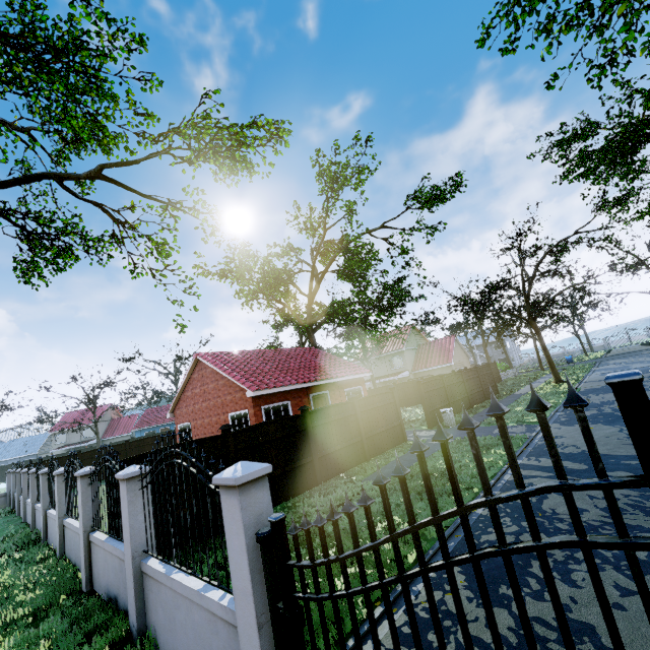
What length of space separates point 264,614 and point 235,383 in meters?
16.0

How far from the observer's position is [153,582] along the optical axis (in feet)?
15.4

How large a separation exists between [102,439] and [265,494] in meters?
71.1

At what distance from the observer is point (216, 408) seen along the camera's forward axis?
1956cm

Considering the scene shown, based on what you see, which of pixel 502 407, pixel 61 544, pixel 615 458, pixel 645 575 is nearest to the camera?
pixel 502 407

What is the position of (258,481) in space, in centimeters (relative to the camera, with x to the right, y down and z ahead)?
(-66, 155, 321)

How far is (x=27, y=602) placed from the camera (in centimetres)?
676

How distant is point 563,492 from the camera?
1458 millimetres

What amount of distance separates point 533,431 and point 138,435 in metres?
61.1

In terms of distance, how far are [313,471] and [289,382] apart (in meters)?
8.41

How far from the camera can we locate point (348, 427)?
12.6 metres

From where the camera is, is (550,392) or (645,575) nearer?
(645,575)

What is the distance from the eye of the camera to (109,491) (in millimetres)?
6438

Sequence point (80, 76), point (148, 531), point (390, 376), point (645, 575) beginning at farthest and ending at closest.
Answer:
point (390, 376) > point (80, 76) > point (148, 531) > point (645, 575)

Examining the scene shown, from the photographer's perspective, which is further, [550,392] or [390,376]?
[390,376]

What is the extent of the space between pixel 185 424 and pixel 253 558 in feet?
71.8

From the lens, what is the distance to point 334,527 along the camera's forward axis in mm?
2377

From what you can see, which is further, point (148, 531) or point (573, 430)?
point (573, 430)

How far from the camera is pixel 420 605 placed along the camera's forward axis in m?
4.48

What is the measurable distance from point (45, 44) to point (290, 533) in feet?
81.0

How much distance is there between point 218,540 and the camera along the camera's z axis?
305 inches

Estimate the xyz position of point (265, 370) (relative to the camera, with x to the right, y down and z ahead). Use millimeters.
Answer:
(-3625, 2757, 19828)

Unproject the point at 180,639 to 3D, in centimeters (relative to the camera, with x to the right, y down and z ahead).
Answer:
(-183, 397, 410)
